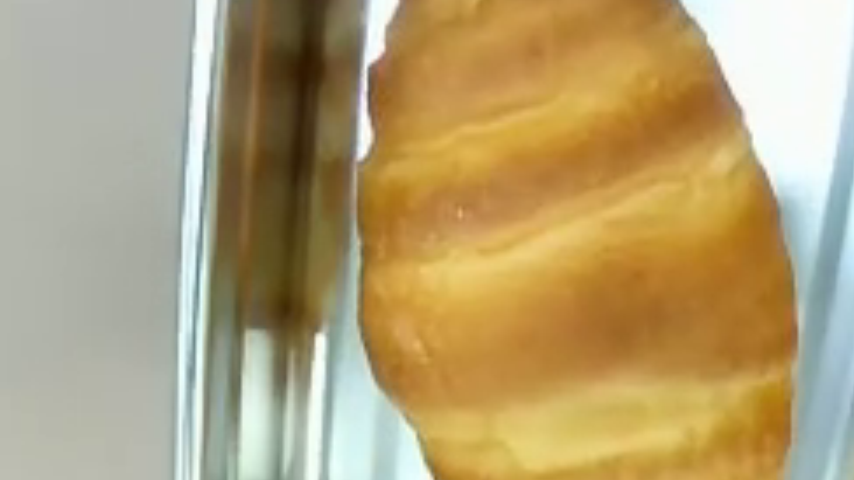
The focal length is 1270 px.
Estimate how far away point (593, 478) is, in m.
0.176
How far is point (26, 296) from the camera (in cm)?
22.6
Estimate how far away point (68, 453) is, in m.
0.234
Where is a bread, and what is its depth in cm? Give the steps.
Position in the image: (575, 254)
Endpoints: (362, 241), (782, 241)
Size in pixels = 782 - 362 = 420 px
True size ≈ 5.9 cm
Depth = focal length * true size / size in pixels = 1270 * 5.9 / 420 = 17.8 cm
